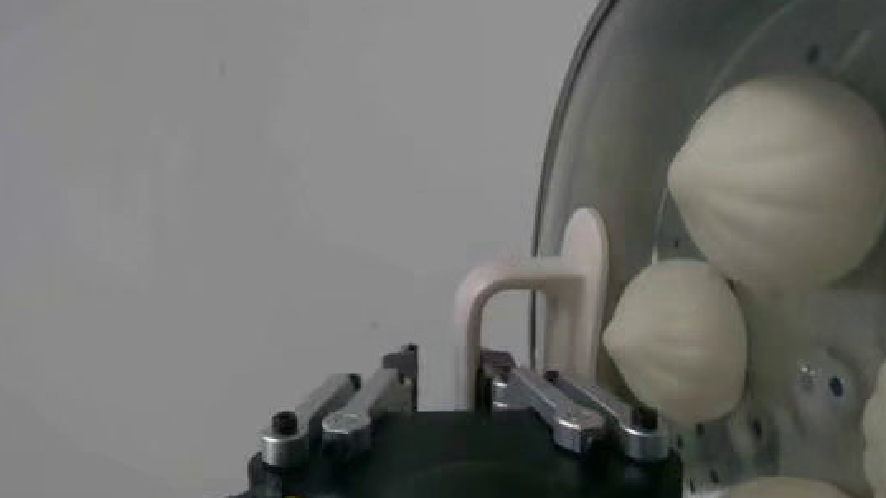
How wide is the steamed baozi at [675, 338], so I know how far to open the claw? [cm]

6.1 cm

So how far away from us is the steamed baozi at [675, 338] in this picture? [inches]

9.6 in

